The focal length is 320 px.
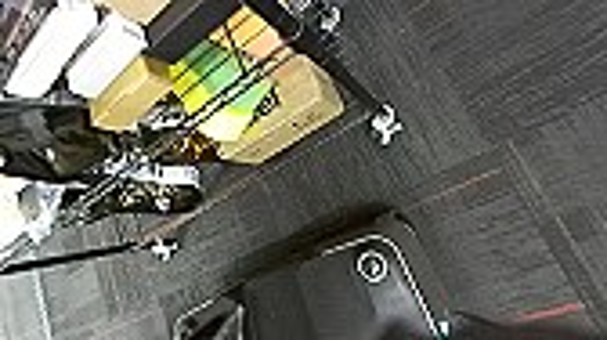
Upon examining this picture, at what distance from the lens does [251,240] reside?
3.458 ft

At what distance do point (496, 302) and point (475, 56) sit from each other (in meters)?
0.60

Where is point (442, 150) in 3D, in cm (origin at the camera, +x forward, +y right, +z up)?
(81.1, 38.1, 5.9)

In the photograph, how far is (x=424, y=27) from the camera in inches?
33.43

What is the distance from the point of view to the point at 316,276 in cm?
66.2

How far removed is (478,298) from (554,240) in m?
0.21

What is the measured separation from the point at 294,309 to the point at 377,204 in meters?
0.36

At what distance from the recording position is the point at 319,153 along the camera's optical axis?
3.158 feet

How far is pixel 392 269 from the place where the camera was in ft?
1.92

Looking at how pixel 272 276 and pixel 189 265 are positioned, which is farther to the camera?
pixel 189 265

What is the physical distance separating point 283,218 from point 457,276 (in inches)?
19.90

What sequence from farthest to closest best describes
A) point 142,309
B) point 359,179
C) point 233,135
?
point 142,309 > point 359,179 > point 233,135

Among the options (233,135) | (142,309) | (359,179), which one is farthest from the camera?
(142,309)

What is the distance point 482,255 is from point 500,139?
0.28 meters

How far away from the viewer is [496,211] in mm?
752

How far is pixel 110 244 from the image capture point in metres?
1.24

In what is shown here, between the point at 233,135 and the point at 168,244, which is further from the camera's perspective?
the point at 168,244

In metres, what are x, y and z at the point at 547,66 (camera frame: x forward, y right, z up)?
(0.720, 0.582, 0.244)

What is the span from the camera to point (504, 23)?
765 mm

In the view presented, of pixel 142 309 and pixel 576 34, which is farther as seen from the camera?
pixel 142 309

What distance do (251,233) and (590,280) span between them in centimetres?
87.2

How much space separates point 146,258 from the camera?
1.27m

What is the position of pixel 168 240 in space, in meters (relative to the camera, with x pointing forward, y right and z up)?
(1.175, -0.473, -0.252)
